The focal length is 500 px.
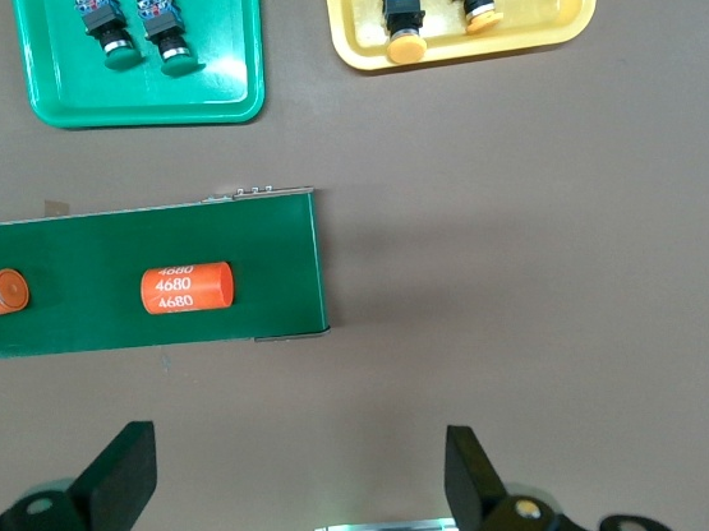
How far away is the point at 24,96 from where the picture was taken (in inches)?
20.97

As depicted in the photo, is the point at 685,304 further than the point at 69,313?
Yes

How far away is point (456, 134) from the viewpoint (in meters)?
0.55

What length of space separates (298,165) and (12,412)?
0.50 metres

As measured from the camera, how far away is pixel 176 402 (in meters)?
0.63

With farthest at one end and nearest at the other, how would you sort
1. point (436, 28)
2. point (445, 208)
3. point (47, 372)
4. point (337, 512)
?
1. point (337, 512)
2. point (47, 372)
3. point (445, 208)
4. point (436, 28)

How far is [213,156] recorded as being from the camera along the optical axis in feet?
1.81

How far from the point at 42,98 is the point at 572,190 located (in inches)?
23.41

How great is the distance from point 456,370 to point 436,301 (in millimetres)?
95

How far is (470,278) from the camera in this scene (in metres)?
0.59

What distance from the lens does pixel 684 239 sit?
58.2cm

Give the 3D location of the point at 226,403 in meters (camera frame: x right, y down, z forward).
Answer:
(-0.164, 0.178, 0.631)

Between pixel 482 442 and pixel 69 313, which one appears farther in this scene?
pixel 482 442

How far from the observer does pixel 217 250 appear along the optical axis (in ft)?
1.67

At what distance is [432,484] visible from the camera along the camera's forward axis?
2.182ft

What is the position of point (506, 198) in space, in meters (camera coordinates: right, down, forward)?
(0.173, -0.077, 0.568)

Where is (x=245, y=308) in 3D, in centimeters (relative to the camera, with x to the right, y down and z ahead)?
(-11.6, 4.5, 52.5)

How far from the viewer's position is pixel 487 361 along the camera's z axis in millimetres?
619

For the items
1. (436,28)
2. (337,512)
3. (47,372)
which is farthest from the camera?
(337,512)

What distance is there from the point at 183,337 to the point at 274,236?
15.0 cm

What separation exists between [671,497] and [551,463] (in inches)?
6.74

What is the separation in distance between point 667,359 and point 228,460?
573mm

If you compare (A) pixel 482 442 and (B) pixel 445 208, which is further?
(A) pixel 482 442
